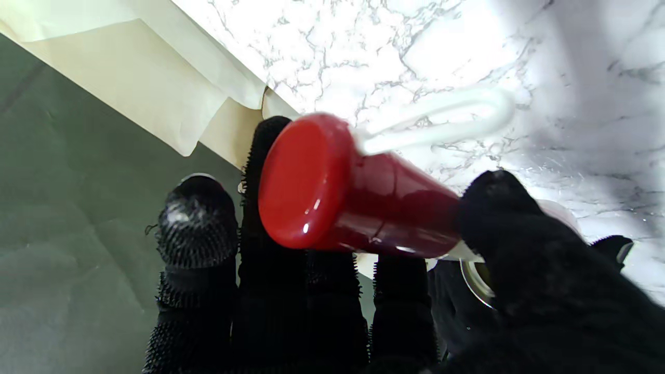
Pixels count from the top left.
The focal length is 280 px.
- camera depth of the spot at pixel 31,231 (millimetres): 406
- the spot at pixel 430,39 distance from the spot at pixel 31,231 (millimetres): 579
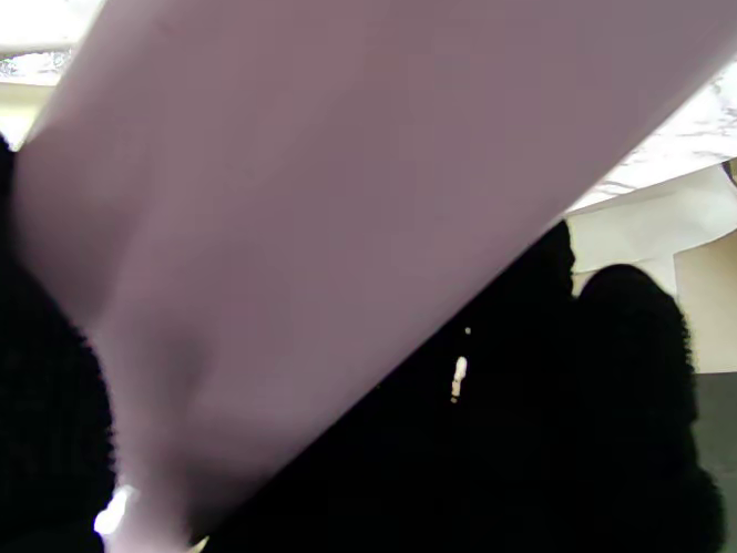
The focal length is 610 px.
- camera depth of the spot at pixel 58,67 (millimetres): 317
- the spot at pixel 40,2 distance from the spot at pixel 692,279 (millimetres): 531
